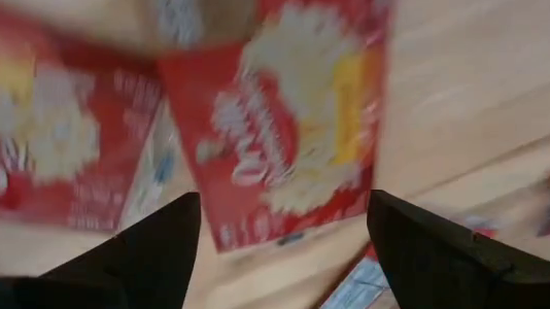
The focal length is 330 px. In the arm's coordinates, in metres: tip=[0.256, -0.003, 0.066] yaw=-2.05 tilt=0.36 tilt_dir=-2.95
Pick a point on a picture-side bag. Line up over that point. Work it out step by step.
Picture-side bag: at (294, 135)
Where the gripper would land: (248, 119)
Gap right in the image ≈ 0.022 m
Gap up in the image ≈ -0.012 m
Image right, in the arm's axes = (cos(yaw), sin(yaw)) = (cos(-2.05), sin(-2.05)) = (-0.461, -0.887)
Image up, in the arm's axes = (-sin(yaw), cos(yaw)) = (0.887, -0.461)
Move = gap right × image right + gap up × image up = 0.022 × (-0.461, -0.887) + (-0.012) × (0.887, -0.461) = (-0.021, -0.014) m
New position = tip + move = (0.256, -0.003) + (-0.021, -0.014) = (0.235, -0.017) m
Length of the move = √((-0.021)² + (-0.014)²) = 0.025 m
Already lined up (within 0.02 m)? 0.025 ≥ 0.02, so no
